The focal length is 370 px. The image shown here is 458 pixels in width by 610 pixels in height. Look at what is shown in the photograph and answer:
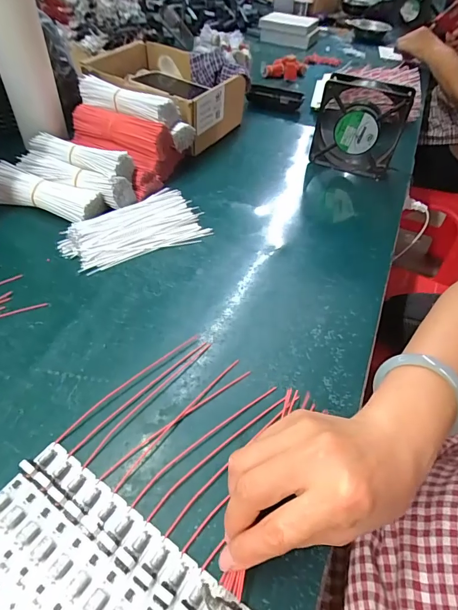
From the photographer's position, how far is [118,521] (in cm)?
24.1

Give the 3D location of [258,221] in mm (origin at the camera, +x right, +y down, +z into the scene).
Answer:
(38, -107, 477)

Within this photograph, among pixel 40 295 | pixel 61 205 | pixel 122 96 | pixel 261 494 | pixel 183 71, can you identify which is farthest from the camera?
pixel 183 71

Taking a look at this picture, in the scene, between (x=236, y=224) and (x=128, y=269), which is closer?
(x=128, y=269)

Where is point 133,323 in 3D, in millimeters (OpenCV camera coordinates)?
(-92, 17, 359)

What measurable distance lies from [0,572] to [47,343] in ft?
0.559

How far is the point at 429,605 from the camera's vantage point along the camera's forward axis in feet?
0.811

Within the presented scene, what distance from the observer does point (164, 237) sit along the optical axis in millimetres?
444

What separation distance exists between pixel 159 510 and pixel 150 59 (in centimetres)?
71.8

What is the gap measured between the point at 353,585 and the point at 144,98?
56.8cm

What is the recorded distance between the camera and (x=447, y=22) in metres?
0.982

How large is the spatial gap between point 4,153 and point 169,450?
21.90 inches

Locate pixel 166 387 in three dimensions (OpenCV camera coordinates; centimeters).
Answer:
(-5.2, 7.0, 31.4)

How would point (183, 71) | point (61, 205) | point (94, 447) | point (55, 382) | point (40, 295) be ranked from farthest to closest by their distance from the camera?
point (183, 71)
point (61, 205)
point (40, 295)
point (55, 382)
point (94, 447)

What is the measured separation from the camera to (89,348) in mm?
335

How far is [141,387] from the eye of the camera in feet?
1.028

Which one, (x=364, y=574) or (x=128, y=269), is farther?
(x=128, y=269)

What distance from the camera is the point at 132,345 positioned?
34.3 centimetres

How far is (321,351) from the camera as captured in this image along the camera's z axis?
0.349 metres

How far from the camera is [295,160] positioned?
60.4cm

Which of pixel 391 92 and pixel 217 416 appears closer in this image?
pixel 217 416

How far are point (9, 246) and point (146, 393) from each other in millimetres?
252

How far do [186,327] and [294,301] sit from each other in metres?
0.116
